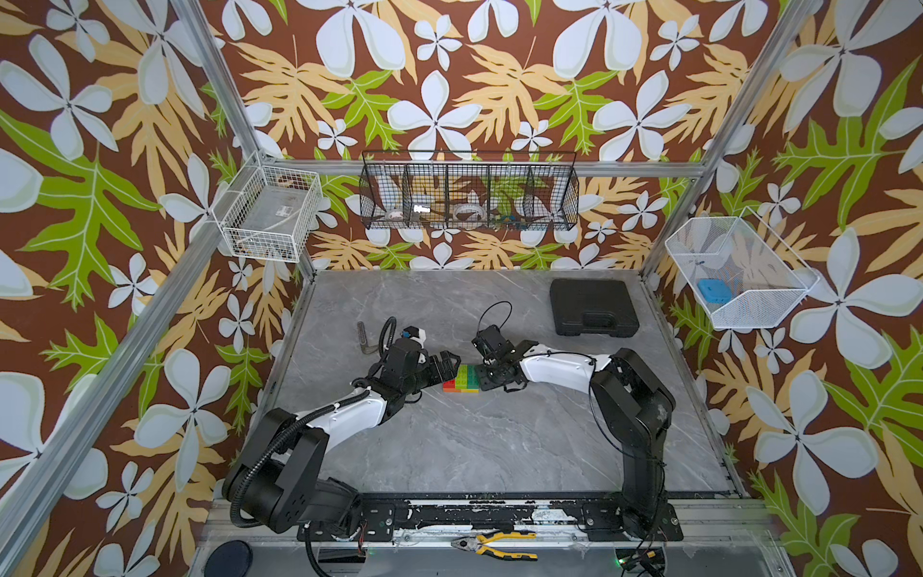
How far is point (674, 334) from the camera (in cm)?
112.0
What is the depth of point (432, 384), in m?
0.81
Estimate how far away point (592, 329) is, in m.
1.03
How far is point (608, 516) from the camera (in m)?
0.76
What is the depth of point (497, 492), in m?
0.81
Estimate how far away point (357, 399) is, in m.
0.59
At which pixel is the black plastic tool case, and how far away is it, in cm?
(578, 310), 106.8 cm
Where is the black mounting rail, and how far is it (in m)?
(579, 516), 0.773 m
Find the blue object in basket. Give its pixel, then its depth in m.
(715, 291), 0.818 m
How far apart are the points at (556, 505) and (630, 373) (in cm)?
40.9
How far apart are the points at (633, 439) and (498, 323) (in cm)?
61.5
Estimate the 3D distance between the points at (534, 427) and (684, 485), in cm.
35.3
